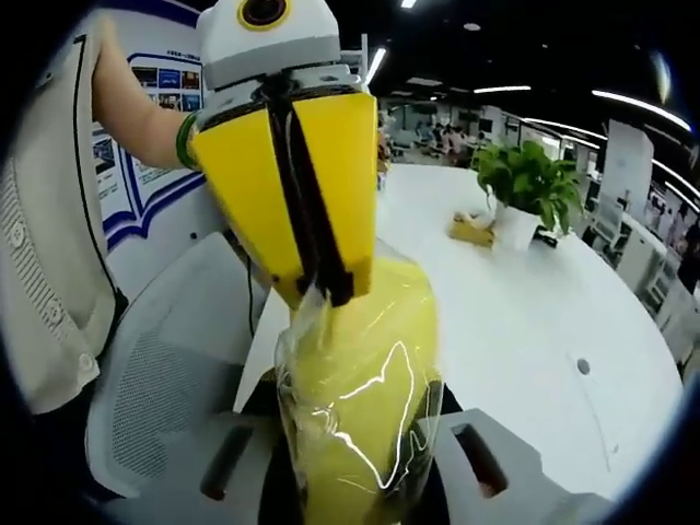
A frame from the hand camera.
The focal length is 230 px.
Camera distance of the point at x=219, y=235? A rough figure will do. Tell me briefly.
From the lens, the point at x=219, y=235 is about 0.36m away.

How far back from the lens is the point at x=243, y=280? A rough figure will do. Tell me briefly.
The point at x=243, y=280 appears at a camera distance of 0.39m.

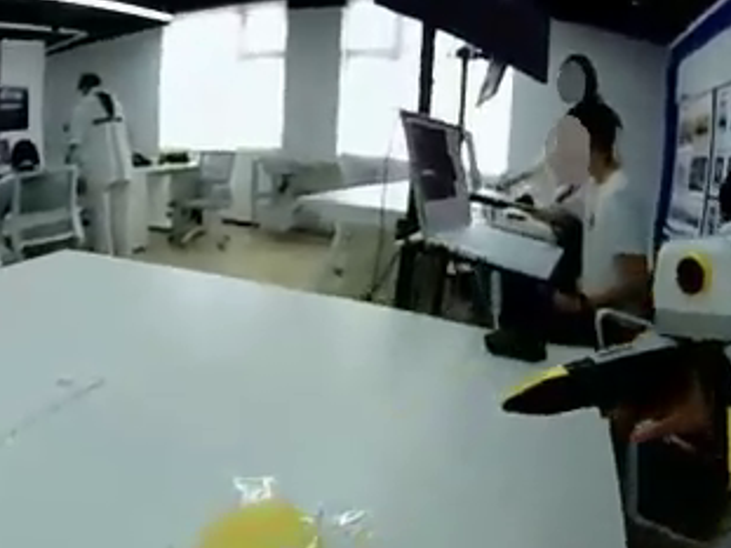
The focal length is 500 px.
Camera distance of the point at x=184, y=19? A rough figure will do. Tell me briefly.
From the lens, the point at x=184, y=19 is about 5.17m away.

How far back from the lens is the point at x=182, y=121? A rough figure will do. Tell me briefly.
The point at x=182, y=121 appears at a camera distance of 5.38m.

